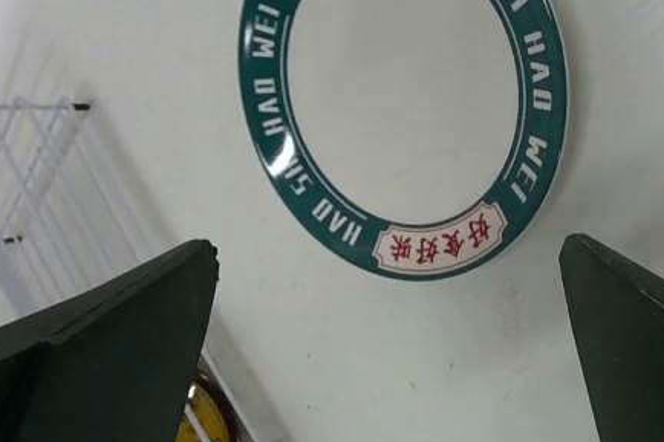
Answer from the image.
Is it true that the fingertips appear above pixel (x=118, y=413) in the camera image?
Yes.
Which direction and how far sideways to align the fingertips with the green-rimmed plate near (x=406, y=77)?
Roughly 0.5 centimetres right for the green-rimmed plate.
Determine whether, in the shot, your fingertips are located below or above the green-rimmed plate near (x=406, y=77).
In the shot, the fingertips are below the green-rimmed plate near (x=406, y=77).
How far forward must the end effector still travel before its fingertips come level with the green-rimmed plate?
Something like 13.4 centimetres.
